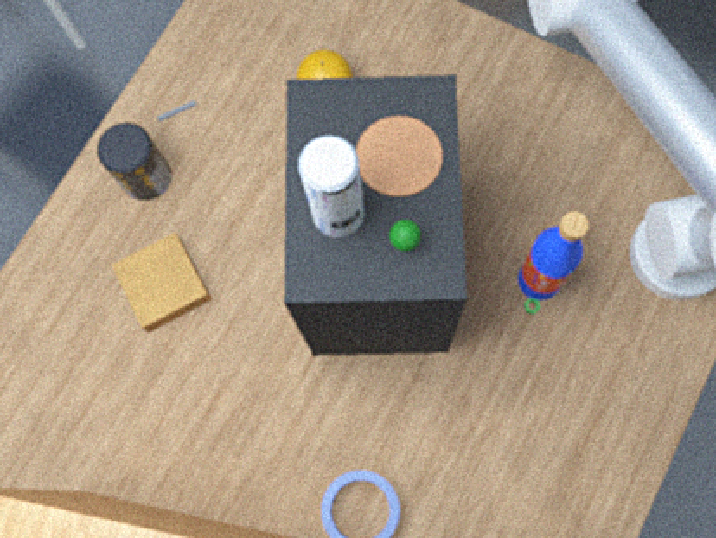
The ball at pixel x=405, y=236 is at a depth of 797 millimeters.
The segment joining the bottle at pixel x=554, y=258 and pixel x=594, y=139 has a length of 301 millimeters.
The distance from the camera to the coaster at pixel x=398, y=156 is 852 millimeters.
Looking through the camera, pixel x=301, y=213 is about 843 millimeters away.
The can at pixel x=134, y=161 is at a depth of 1078 millimeters.
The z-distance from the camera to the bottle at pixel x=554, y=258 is 961 millimeters.
